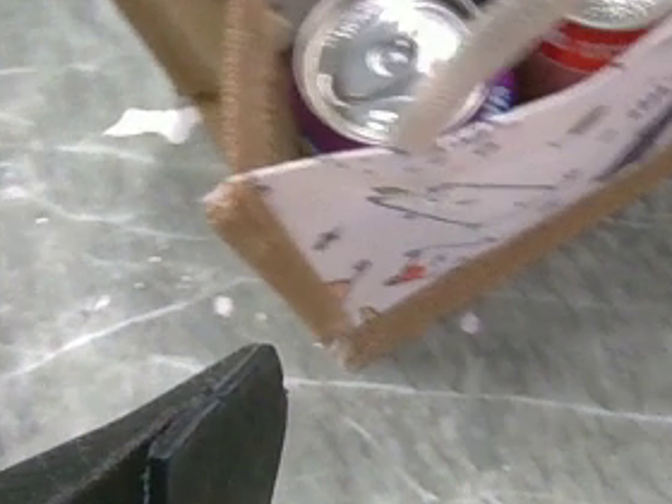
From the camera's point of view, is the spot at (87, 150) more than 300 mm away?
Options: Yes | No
Yes
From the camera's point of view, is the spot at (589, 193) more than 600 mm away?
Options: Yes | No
No
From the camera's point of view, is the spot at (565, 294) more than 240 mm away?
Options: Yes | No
Yes
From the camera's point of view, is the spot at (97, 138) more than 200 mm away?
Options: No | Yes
Yes
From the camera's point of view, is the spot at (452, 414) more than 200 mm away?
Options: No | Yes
Yes
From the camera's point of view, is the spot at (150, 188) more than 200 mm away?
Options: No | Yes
Yes
